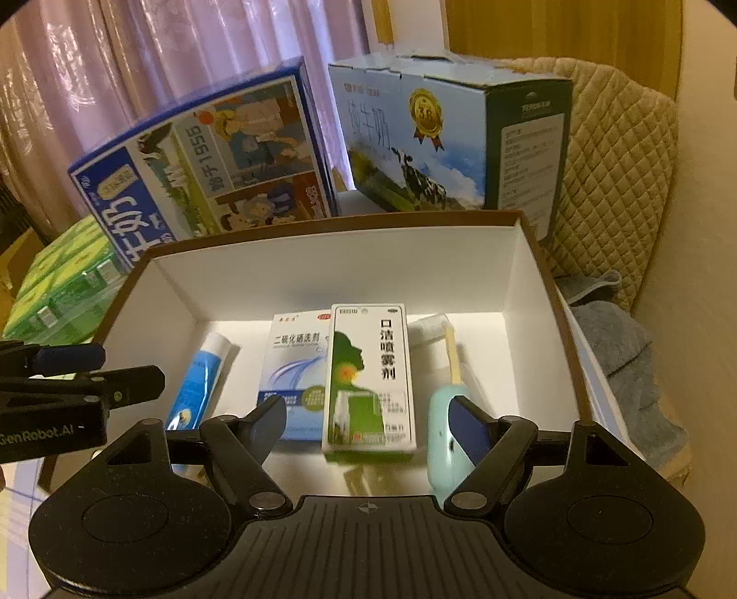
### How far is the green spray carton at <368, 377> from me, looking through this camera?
221 mm.

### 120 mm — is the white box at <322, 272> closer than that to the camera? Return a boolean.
False

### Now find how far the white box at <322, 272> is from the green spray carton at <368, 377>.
114 mm.

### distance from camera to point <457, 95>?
215 mm.

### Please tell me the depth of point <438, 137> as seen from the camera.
266 mm.

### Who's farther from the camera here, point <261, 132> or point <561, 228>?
Point <561, 228>.

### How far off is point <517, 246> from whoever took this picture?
247 mm.

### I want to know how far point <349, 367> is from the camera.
227 mm.

